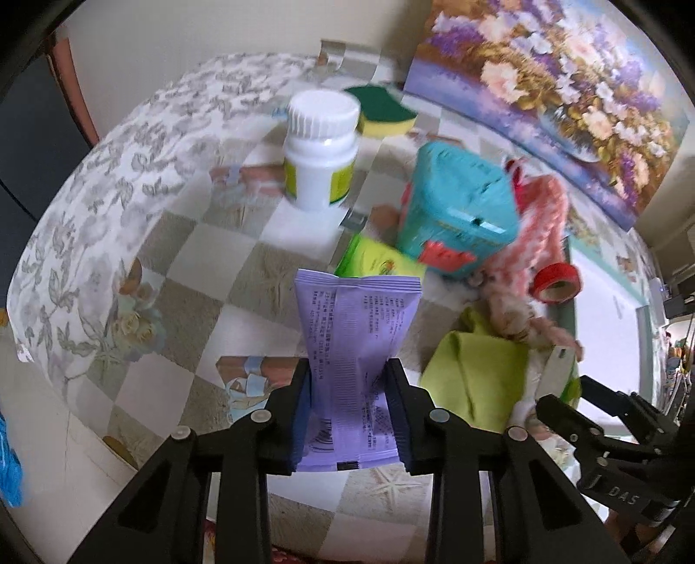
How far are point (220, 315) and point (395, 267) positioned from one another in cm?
14.1

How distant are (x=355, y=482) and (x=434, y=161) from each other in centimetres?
23.6

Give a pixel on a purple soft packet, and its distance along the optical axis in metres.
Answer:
[356, 347], 0.107 metres

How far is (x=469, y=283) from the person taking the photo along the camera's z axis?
22.9 cm

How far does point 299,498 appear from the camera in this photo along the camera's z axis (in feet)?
0.498

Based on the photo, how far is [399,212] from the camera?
24.7 centimetres

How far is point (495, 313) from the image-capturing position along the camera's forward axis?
0.636 feet

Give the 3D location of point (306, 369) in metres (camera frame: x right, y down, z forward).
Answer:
(-0.016, 0.029, 0.105)

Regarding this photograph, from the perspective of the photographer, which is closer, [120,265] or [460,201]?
[460,201]

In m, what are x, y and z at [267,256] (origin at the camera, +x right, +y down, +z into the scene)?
(-0.065, -0.035, 0.214)

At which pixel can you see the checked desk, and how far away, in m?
[196,243], 0.210 m

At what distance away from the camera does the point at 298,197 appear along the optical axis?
213mm

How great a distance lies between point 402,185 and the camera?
261mm

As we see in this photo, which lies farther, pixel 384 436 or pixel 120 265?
pixel 120 265

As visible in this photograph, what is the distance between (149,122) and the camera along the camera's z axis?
0.273m

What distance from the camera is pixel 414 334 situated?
206 mm

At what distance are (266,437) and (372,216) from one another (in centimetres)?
21.3

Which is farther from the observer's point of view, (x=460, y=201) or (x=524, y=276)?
(x=524, y=276)

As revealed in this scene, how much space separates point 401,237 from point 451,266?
48 millimetres
